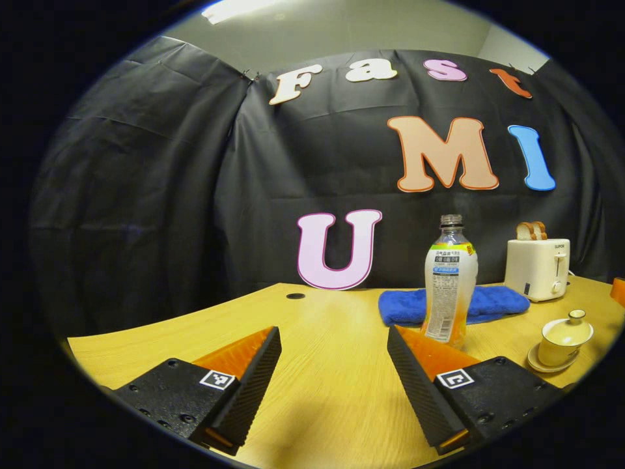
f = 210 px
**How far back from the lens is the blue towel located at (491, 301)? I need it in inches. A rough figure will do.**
10

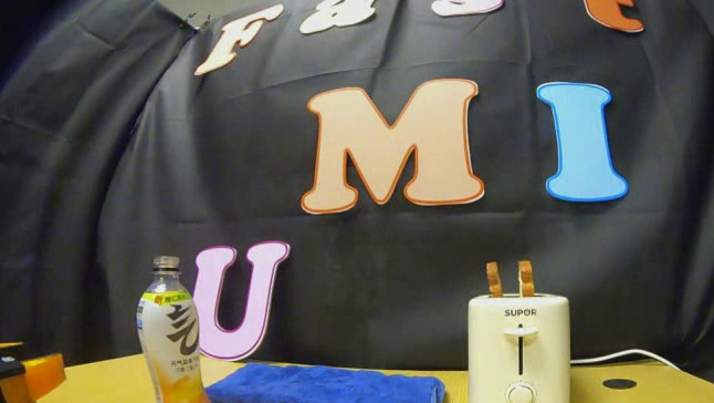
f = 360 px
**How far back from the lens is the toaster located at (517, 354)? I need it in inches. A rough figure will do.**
13

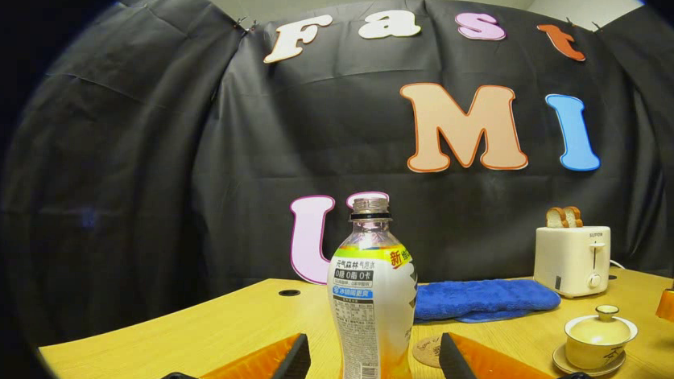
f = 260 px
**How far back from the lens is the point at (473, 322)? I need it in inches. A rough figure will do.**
12

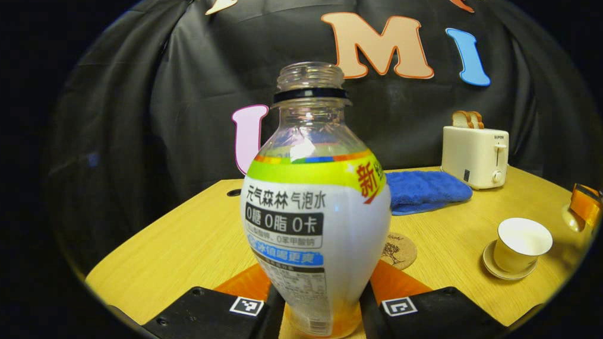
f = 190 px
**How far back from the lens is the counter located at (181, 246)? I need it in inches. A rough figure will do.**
10

